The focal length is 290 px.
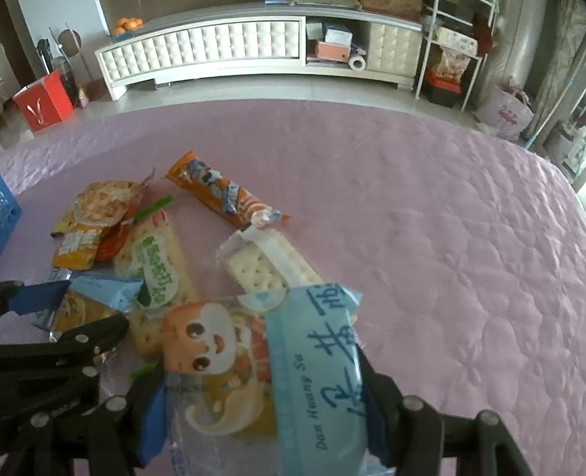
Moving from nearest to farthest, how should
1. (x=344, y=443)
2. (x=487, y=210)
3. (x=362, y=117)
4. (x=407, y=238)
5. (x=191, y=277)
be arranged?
(x=344, y=443)
(x=191, y=277)
(x=407, y=238)
(x=487, y=210)
(x=362, y=117)

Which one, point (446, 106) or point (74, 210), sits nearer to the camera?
point (74, 210)

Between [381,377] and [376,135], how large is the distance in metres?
0.27

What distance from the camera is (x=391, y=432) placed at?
6.3cm

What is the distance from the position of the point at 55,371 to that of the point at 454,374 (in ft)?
0.72

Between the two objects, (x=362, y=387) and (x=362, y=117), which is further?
(x=362, y=117)

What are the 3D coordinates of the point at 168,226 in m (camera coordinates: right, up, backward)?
(-0.092, 0.010, -0.198)

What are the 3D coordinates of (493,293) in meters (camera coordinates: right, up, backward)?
(0.160, -0.037, -0.180)

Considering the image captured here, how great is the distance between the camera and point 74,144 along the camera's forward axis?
303mm

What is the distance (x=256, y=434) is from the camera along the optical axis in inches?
2.89

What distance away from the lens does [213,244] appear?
0.20 metres

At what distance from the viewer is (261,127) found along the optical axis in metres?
0.29

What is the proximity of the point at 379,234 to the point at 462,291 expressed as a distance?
0.08 meters

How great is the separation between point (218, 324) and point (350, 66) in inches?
58.95

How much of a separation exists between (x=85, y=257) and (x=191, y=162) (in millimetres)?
113

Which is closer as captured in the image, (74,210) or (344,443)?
(344,443)

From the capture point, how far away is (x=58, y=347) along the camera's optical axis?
0.09 m

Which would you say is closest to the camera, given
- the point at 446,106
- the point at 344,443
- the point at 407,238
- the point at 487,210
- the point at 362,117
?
the point at 344,443

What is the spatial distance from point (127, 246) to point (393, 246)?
0.647ft

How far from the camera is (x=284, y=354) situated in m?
0.09

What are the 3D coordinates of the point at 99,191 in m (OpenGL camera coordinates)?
(-0.171, 0.047, -0.210)

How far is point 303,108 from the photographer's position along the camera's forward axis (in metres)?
0.32

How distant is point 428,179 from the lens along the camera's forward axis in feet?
0.82
